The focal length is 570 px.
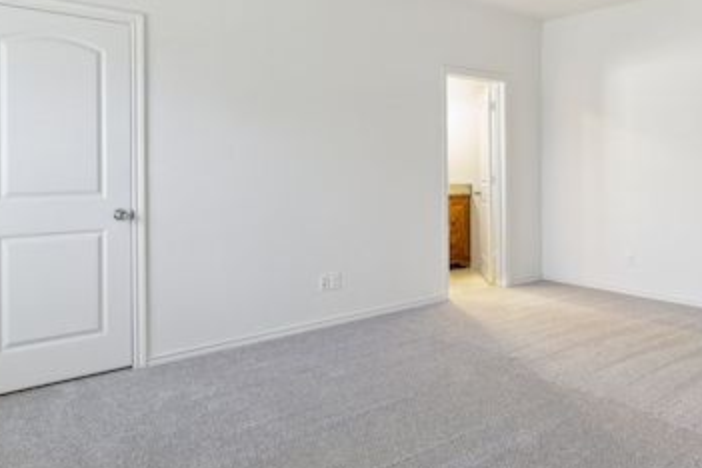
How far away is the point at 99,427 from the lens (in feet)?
9.92

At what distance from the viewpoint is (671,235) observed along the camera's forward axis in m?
4.64

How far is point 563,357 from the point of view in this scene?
3509mm

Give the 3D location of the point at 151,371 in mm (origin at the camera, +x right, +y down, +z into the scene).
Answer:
(-1126, 780, 3748)

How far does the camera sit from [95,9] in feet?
11.2

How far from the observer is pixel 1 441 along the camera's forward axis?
295 centimetres

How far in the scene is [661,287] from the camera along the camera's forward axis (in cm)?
476

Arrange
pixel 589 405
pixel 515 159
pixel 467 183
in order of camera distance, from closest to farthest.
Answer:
pixel 589 405
pixel 515 159
pixel 467 183

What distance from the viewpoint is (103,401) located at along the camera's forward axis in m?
3.33

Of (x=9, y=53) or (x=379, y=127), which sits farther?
(x=379, y=127)

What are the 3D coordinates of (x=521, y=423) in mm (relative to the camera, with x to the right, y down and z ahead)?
(809, 874, 2685)

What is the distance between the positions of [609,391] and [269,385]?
1847mm

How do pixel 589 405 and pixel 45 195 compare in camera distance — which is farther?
pixel 45 195

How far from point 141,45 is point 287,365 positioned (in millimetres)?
2104

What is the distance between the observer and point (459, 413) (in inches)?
112

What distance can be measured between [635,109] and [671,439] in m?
3.34

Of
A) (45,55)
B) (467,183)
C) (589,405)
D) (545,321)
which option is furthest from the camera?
(467,183)

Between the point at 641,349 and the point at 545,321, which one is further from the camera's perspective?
the point at 545,321

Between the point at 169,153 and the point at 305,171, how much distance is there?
3.04ft

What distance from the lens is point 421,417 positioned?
112 inches

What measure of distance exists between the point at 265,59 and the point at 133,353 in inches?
79.5

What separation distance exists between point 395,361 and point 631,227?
108 inches

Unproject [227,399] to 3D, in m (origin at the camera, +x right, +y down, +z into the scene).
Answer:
(-0.60, 0.83, 3.25)
